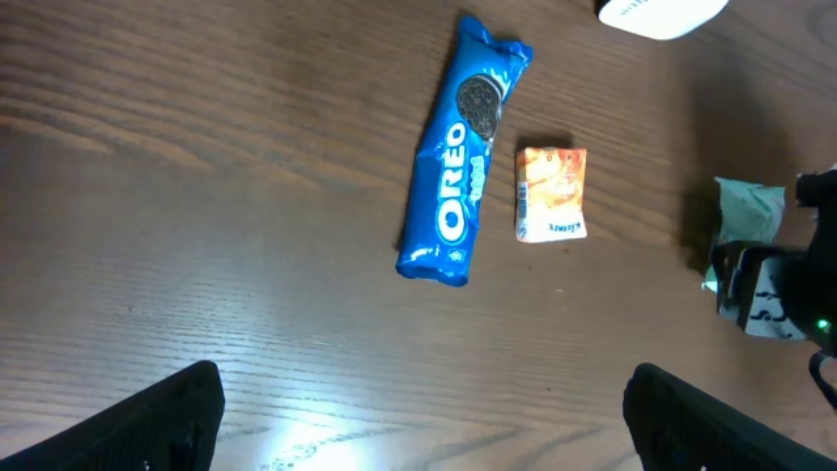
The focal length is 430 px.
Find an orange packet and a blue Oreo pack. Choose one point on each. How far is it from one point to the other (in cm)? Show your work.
Orange packet: at (551, 168), depth ≈ 33.1 cm
Blue Oreo pack: at (492, 60), depth ≈ 31.2 cm
Offset in the image plane ≈ 9.0 cm
Depth offset = 33.1 - 31.2 = 1.9 cm
Total distance = √(offset in the image plane² + depth offset²) = √(9.0² + 1.9²) = 9.2 cm
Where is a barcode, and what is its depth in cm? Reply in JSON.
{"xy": [521, 185], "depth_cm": 33.8}
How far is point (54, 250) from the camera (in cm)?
26.9
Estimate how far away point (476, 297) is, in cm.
35.5
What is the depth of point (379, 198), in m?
0.326
